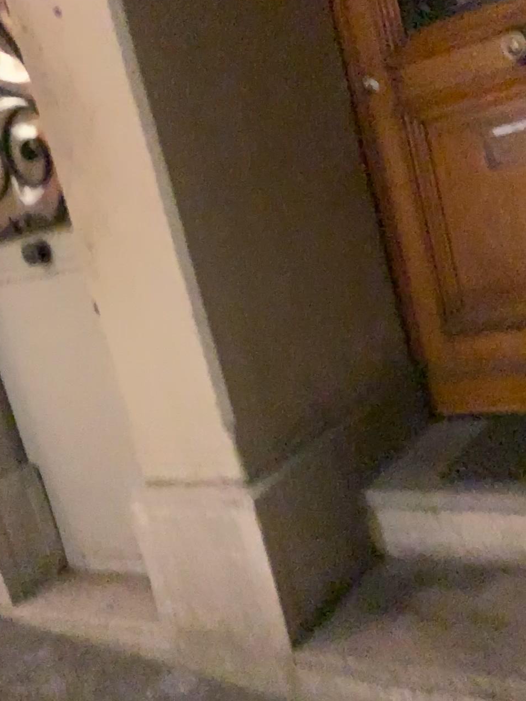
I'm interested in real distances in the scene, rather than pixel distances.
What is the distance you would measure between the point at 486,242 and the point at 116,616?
132cm

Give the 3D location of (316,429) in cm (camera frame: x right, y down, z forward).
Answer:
(12, 18, 202)

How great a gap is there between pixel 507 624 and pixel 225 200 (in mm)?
1021

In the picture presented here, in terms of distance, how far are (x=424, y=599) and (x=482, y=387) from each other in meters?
0.63

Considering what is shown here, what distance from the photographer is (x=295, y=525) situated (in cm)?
188

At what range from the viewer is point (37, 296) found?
2.24m

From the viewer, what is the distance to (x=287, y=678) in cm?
187

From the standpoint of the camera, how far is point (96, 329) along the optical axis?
2094mm

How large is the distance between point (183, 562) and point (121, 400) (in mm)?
376

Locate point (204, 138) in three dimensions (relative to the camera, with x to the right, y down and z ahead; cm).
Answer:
(-12, -43, 179)

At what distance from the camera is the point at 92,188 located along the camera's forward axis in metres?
1.80

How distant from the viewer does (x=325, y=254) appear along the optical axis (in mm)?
2123

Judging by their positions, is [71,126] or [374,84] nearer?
[71,126]

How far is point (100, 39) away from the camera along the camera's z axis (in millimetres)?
1673

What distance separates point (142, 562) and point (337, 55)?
135cm

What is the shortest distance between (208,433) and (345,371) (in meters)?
0.47

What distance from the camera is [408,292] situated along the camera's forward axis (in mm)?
2365

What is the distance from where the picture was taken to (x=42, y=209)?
211 cm

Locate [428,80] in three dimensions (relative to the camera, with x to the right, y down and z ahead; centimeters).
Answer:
(41, -67, 218)
